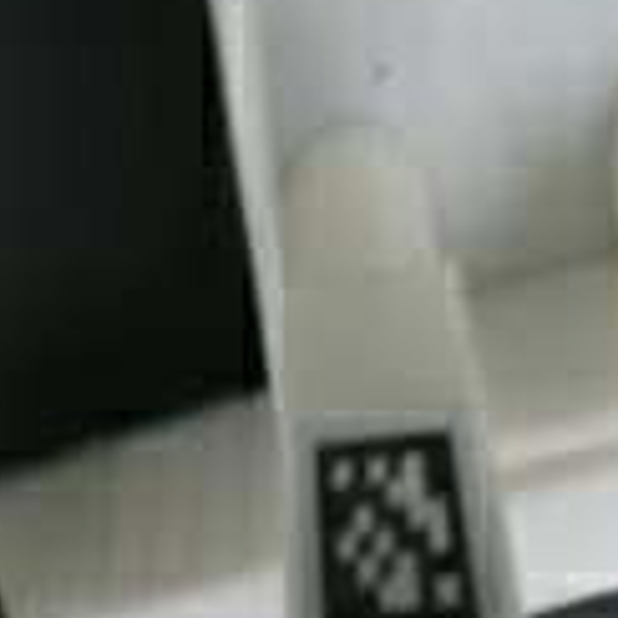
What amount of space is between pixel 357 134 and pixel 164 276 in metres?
0.04

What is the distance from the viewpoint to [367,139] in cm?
15.8

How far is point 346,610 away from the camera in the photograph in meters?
0.11

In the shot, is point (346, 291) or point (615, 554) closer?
point (346, 291)

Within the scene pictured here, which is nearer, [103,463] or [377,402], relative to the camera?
[377,402]

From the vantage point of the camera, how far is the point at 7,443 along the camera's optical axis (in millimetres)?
181

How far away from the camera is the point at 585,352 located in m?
0.16

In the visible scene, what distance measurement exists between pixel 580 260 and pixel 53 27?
11.1cm

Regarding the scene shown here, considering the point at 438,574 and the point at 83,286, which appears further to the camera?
the point at 83,286

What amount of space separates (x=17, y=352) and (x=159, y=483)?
1.36 inches

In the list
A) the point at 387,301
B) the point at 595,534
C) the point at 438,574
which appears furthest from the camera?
the point at 595,534

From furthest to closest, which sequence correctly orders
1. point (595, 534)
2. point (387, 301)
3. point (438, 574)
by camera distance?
point (595, 534), point (387, 301), point (438, 574)

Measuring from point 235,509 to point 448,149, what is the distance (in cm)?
6.1

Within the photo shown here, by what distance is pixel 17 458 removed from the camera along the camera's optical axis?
0.601 feet

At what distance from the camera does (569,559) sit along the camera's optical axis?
165 mm

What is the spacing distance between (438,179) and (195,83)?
0.05 meters

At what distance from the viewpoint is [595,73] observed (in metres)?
0.16

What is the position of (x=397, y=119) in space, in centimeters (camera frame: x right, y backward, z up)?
(1.7, -15.7, 2.1)

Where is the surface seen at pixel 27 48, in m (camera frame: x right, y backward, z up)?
(-0.052, -0.147, 0.027)

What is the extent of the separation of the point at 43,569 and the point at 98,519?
0.043ft

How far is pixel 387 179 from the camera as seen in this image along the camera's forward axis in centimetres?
15.4

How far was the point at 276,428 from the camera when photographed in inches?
6.86

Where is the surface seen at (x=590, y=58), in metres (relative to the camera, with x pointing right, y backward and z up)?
(0.054, -0.154, 0.027)
